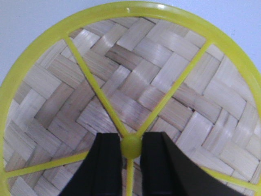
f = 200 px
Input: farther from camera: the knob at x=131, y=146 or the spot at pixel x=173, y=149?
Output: knob at x=131, y=146
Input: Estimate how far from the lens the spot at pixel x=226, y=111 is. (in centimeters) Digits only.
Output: 13.7
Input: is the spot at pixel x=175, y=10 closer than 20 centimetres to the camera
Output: Yes
